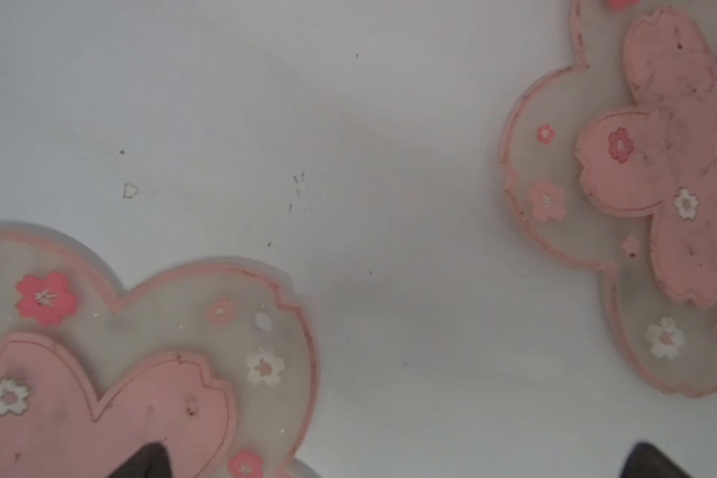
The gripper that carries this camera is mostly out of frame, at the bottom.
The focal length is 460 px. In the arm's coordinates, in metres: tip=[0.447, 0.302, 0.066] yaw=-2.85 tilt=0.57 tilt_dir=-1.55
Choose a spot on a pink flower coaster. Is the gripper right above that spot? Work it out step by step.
Pink flower coaster: at (59, 438)
Spot straight below the gripper: (360, 395)
Offset right in the picture ~ -0.086 m
Offset up in the picture ~ -0.007 m
Picture right, in the arm's axes = (cos(yaw), sin(yaw)) = (cos(-2.85), sin(-2.85)) = (-0.958, -0.287)
Picture up, in the arm's axes = (-sin(yaw), cos(yaw)) = (0.287, -0.958)
Move = offset right * picture right + offset up * picture up = -0.086 * (-0.958, -0.287) + (-0.007) * (0.287, -0.958) = (0.080, 0.031) m
Target = tip + move = (0.447, 0.302) + (0.080, 0.031) = (0.527, 0.333) m
Length of the move = sqrt(0.080**2 + 0.031**2) = 0.086 m
Lined up (within 0.02 m)? 0.086 >= 0.02, so no
